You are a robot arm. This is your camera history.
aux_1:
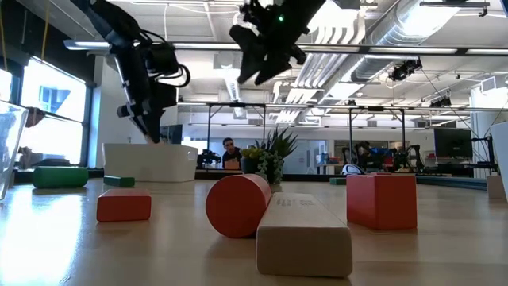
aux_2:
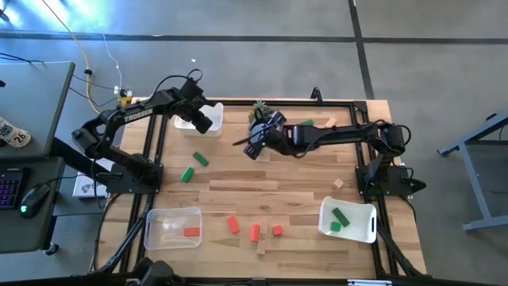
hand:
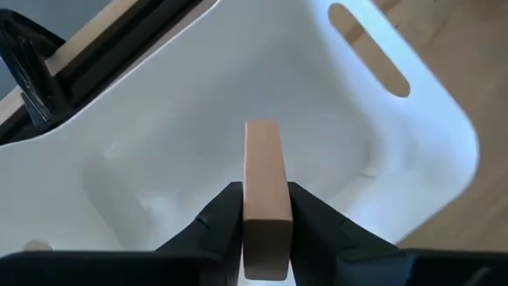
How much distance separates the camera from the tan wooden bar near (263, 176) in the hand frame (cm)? about 10 cm
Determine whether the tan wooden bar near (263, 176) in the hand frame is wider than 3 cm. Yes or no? no
